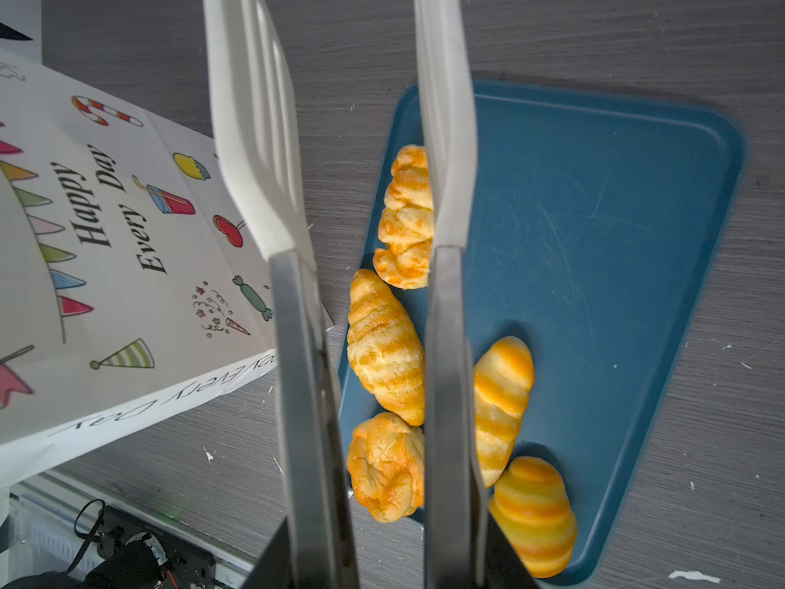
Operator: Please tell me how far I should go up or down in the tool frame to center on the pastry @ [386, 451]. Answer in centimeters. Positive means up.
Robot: -15.7
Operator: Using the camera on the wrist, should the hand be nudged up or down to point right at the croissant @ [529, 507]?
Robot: down
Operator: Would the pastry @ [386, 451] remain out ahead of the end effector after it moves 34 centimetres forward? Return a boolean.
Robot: false
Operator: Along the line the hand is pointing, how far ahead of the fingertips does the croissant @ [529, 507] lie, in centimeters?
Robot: 10.6
